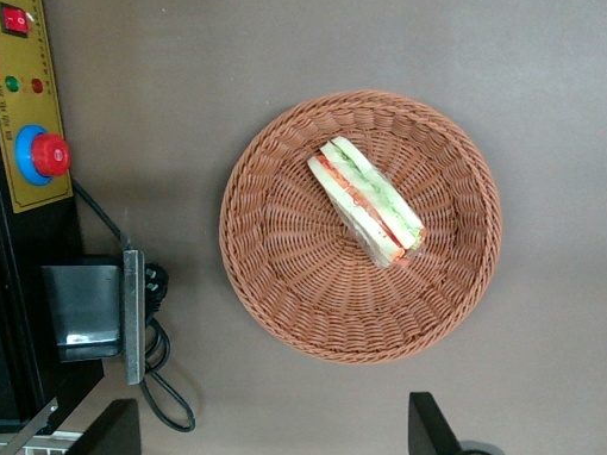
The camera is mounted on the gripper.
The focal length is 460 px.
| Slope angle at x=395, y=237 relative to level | 35 degrees |
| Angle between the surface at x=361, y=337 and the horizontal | 54 degrees |
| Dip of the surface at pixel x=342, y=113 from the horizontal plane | 59 degrees |
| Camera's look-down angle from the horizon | 75 degrees |
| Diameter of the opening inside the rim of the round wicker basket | 0.272 m |
